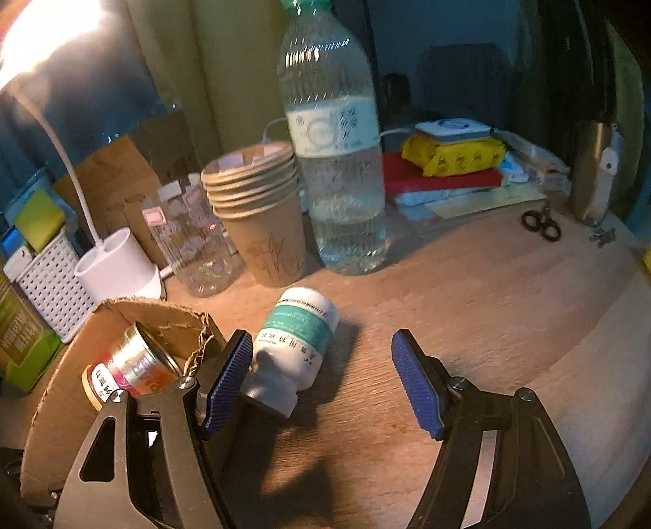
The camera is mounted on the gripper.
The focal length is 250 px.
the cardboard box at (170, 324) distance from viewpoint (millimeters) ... 135
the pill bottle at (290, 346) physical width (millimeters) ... 40
